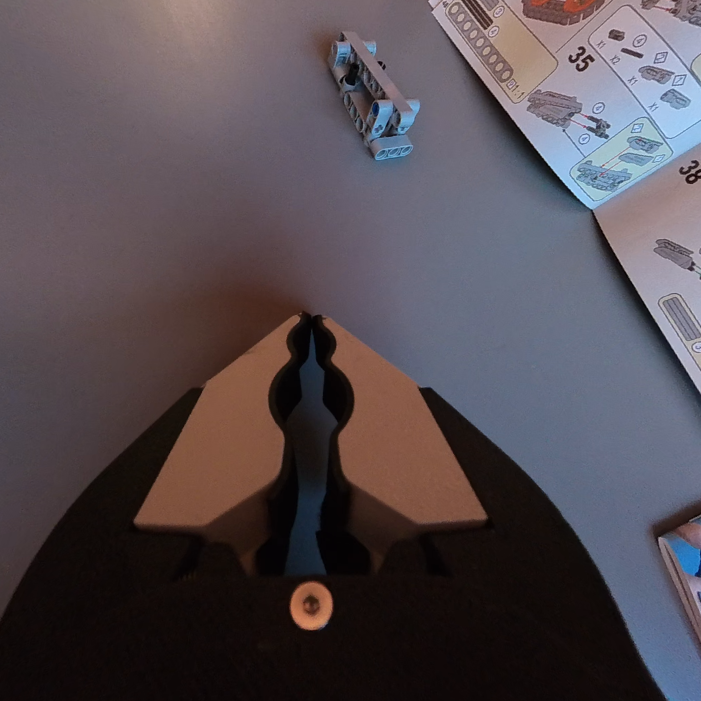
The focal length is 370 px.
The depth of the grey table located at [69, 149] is 0.140 m.
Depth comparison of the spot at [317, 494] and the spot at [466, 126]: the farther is the spot at [466, 126].
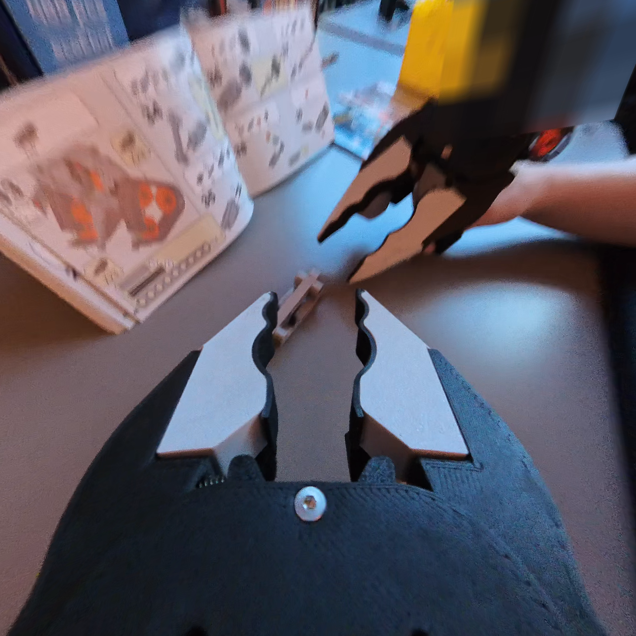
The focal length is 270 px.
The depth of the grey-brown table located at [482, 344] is 0.230 m.
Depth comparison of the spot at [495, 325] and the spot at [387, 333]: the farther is the spot at [495, 325].
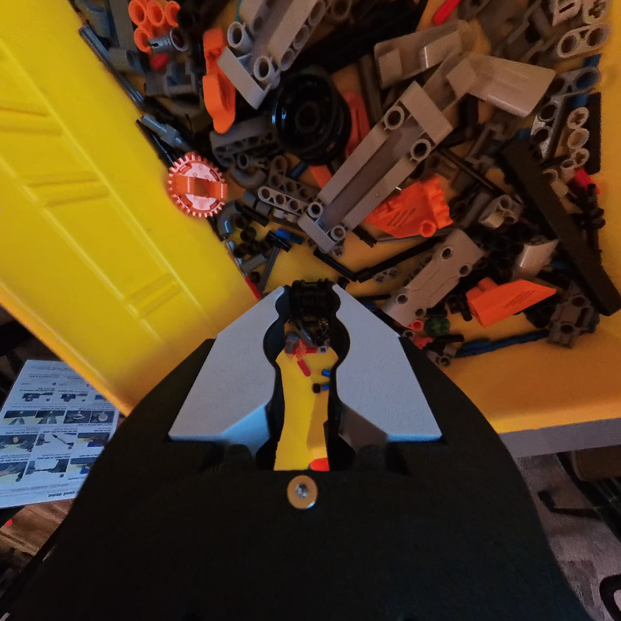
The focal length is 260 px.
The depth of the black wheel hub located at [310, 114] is 0.112 m.
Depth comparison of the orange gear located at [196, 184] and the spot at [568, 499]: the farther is the spot at [568, 499].
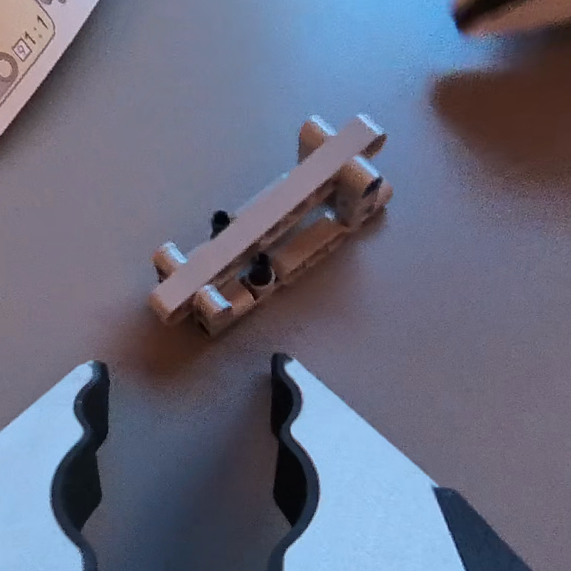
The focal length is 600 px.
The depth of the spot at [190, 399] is 0.150 m.
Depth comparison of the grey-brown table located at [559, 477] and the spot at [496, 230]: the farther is the spot at [496, 230].
